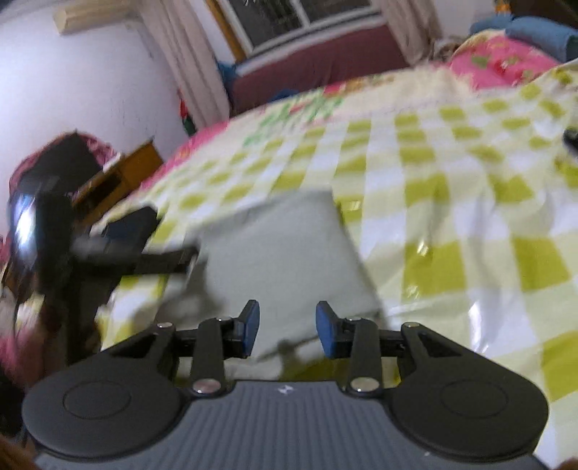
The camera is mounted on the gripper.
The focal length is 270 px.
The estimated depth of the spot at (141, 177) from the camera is 1.536 m.
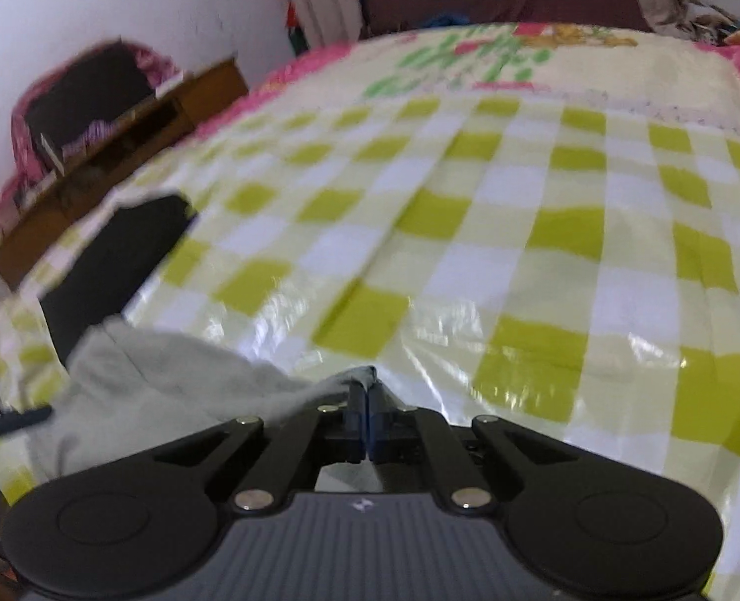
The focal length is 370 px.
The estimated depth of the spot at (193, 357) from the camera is 0.224 m.
